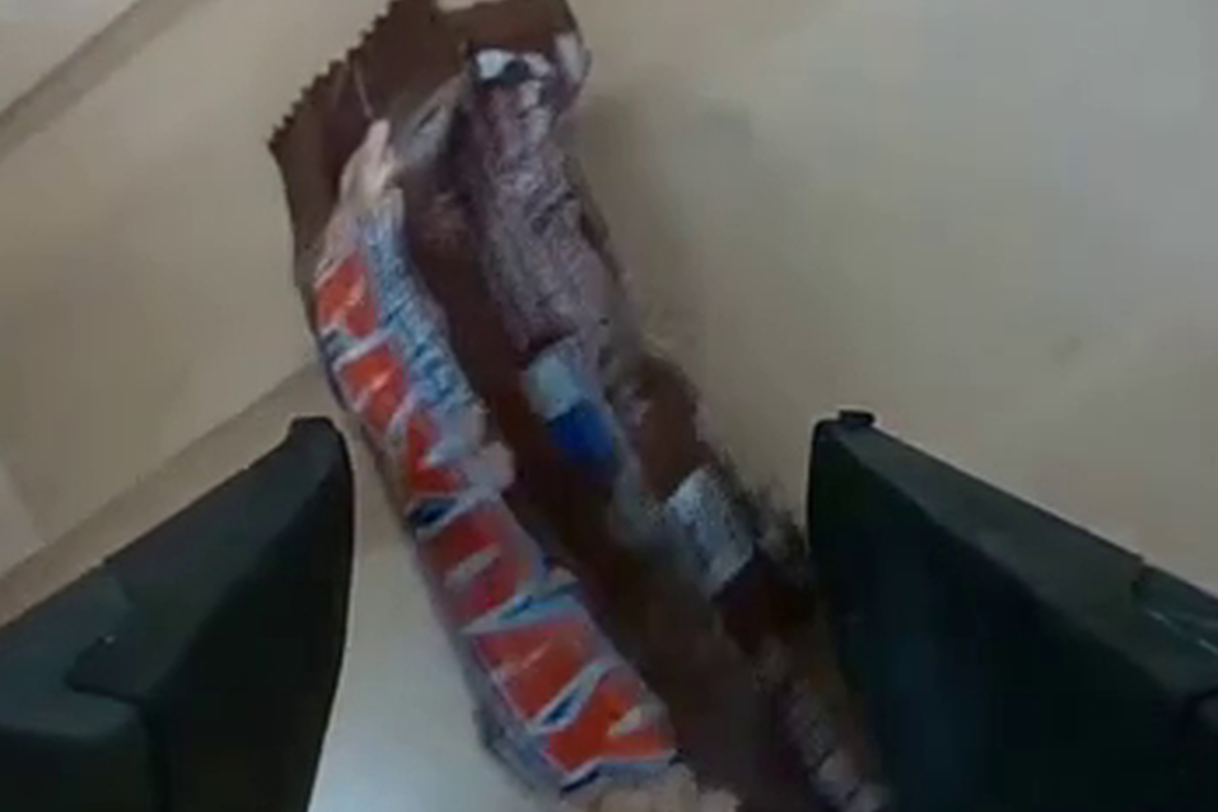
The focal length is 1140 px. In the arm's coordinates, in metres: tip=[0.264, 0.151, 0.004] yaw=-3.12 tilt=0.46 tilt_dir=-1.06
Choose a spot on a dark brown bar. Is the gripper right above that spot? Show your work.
Dark brown bar: pixel (544, 470)
Where the gripper would land: (586, 467)
Error right in the image ≈ -0.002 m
Error up in the image ≈ 0.000 m
Image right, in the arm's axes = (cos(yaw), sin(yaw)) = (cos(-3.12), sin(-3.12)) = (-1.000, -0.022)
Image up, in the arm's axes = (-sin(yaw), cos(yaw)) = (0.022, -1.000)
Move = error right × image right + error up × image up = -0.002 × (-1.000, -0.022) + 0.000 × (0.022, -1.000) = (0.002, 0.000) m
Goal = tip + move = (0.264, 0.151) + (0.002, 0.000) = (0.266, 0.151) m
Distance to move = √(0.002² + 0.000²) = 0.002 m
Lined up (within 0.02 m)? 0.002 < 0.02, so yes
